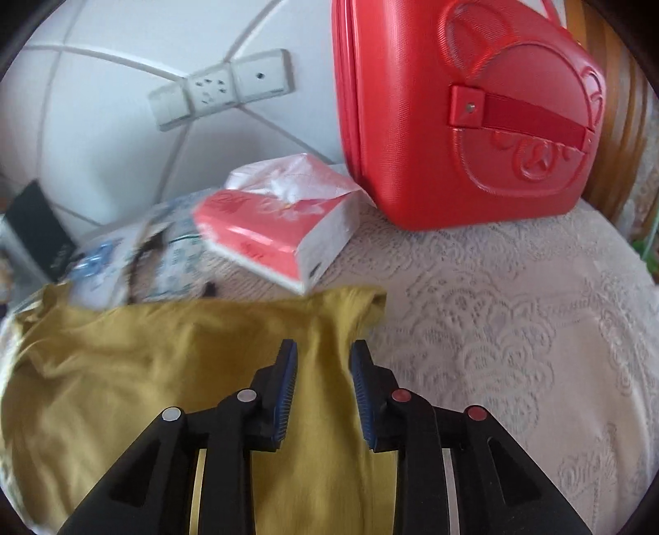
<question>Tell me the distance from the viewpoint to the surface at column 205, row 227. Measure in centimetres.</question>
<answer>19.3</answer>
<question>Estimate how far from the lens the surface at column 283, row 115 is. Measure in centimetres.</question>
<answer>36.1</answer>
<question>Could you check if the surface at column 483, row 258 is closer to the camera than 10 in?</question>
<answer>yes</answer>
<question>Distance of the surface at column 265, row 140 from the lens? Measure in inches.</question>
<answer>15.5</answer>
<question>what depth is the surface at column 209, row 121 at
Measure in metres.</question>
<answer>0.347</answer>
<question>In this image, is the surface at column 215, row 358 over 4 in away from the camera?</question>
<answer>yes</answer>
